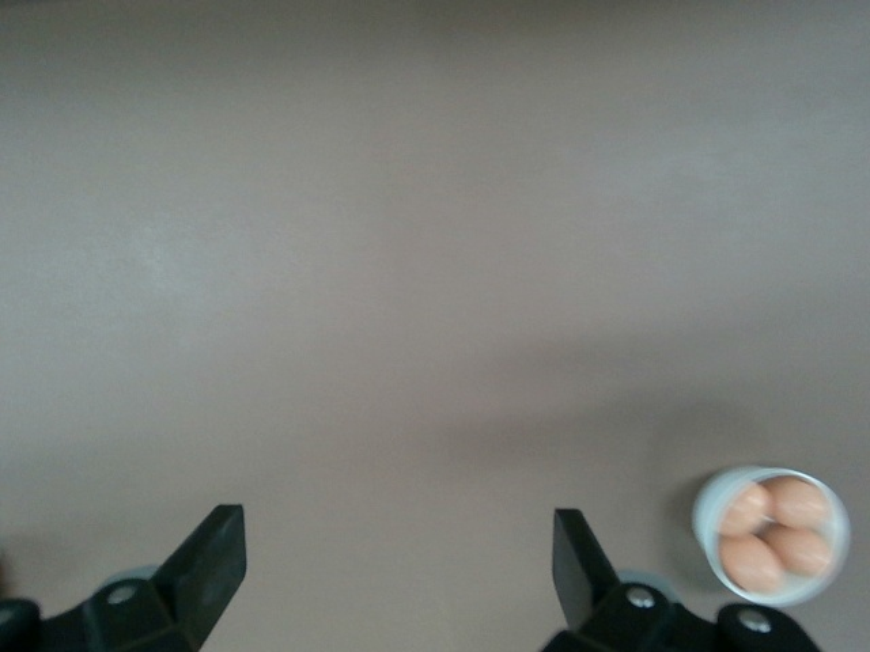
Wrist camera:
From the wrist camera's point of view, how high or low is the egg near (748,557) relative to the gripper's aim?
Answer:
170 mm down.
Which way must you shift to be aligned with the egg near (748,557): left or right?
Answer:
Right.
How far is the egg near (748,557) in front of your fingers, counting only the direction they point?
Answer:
Roughly 265 mm.
